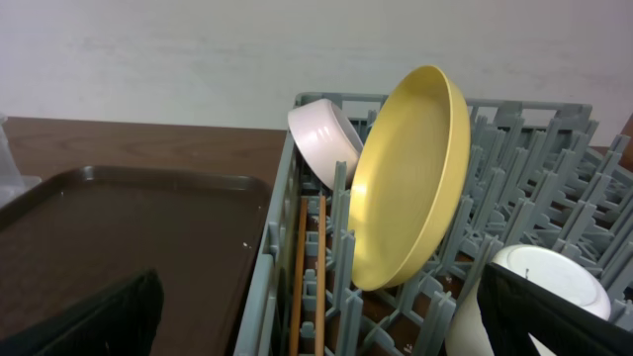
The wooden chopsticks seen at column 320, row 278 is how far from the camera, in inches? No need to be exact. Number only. 11
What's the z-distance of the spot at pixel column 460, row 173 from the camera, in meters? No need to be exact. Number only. 0.18
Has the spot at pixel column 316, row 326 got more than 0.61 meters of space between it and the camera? no
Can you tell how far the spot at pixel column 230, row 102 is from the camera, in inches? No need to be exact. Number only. 23
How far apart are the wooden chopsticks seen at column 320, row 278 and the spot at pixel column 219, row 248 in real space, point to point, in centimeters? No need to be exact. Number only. 12
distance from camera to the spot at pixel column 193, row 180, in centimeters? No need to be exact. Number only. 44
